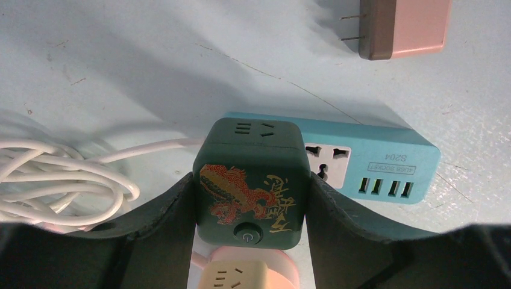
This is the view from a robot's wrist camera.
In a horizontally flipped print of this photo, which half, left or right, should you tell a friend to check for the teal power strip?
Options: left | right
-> left
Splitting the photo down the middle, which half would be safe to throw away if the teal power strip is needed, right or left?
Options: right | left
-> left
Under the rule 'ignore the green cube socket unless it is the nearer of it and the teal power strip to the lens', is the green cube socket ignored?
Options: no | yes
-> no
